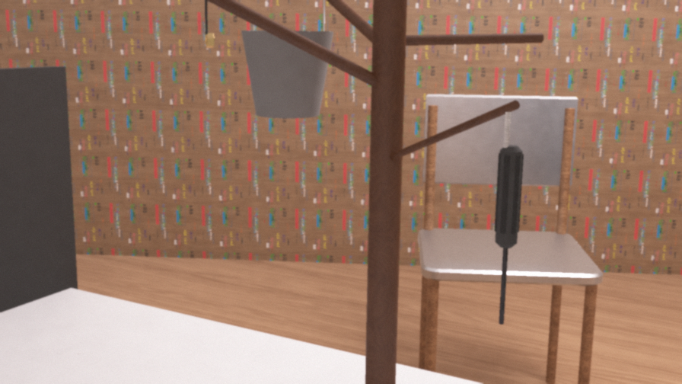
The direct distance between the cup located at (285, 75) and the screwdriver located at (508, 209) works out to 0.306 metres.
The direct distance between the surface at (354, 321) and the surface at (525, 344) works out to 0.602 metres.
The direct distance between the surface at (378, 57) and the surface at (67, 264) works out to 0.653 metres.
